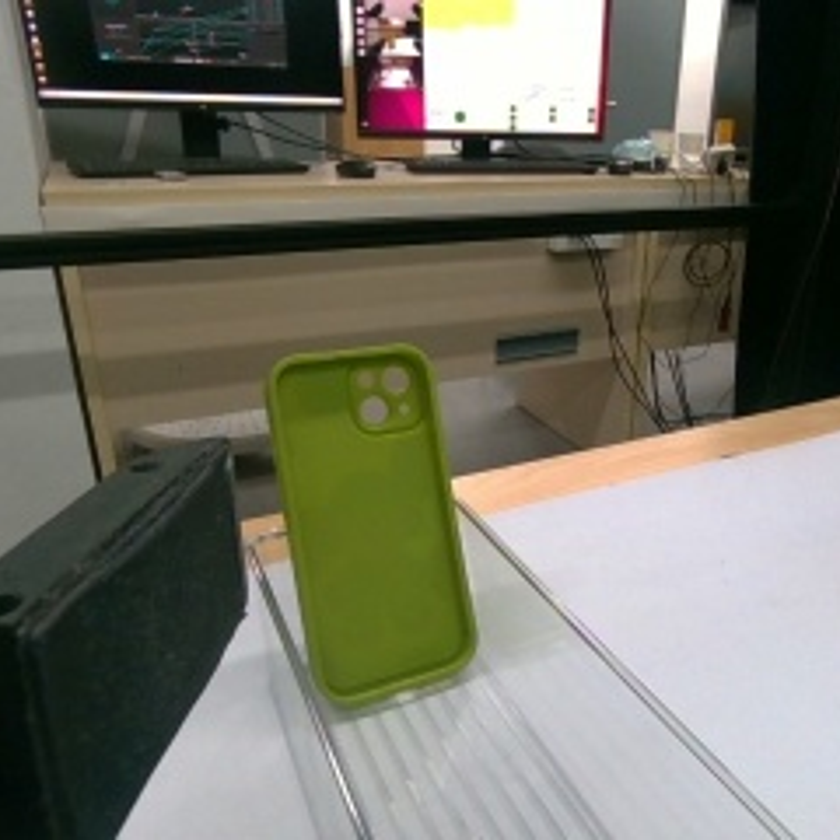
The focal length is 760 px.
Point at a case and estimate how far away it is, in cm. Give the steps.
Pixel: (372, 526)
Edges: (343, 350), (401, 696)
Apparent size = √((401 − 343)² + (696 − 350)²) = 351 px
Real size ≈ 15.7 cm
Distance from the camera = focal length × real size ÷ apparent size = 760 × 15.7 ÷ 351 = 34.0 cm
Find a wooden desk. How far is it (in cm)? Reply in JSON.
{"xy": [348, 278], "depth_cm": 148.5}
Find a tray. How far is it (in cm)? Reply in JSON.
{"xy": [540, 750], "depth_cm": 31.3}
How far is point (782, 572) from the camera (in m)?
0.44
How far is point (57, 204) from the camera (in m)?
1.19
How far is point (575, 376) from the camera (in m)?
2.10
